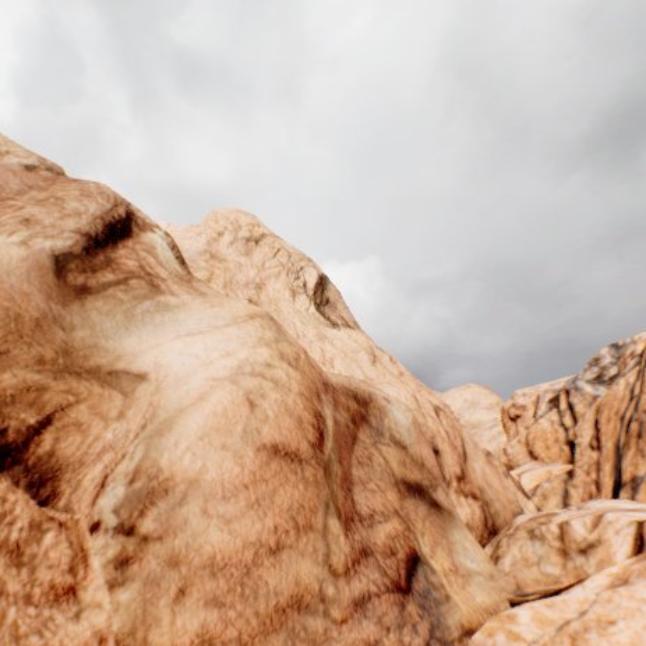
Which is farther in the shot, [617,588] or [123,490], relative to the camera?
[617,588]

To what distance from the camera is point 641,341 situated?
3030cm

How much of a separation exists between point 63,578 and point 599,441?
2761cm

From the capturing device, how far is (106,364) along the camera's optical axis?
22.2ft

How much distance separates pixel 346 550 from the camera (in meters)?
6.24

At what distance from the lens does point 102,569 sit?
4.96 metres

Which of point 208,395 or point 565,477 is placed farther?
point 565,477

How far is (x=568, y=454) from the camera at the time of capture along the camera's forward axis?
112ft

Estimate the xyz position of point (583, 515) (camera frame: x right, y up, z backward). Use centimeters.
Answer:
(518, -388, -926)

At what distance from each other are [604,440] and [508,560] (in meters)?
18.2

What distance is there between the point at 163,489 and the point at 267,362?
2.52m

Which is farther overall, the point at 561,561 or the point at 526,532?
the point at 526,532

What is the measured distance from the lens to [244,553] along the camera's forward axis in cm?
559

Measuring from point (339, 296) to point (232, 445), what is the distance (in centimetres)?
1273

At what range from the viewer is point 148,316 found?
778 cm

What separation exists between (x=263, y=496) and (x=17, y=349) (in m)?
4.01

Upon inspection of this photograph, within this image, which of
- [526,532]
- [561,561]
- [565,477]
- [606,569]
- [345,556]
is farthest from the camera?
[565,477]

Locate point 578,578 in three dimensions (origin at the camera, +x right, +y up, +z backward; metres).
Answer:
(4.60, -4.66, -8.36)

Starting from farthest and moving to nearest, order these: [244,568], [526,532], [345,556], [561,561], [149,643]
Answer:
1. [526,532]
2. [561,561]
3. [345,556]
4. [244,568]
5. [149,643]

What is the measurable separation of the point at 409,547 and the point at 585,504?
763 cm

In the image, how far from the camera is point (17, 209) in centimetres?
776

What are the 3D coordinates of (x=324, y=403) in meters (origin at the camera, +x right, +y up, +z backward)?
(-0.01, -1.45, -7.91)

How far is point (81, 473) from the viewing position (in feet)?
17.8
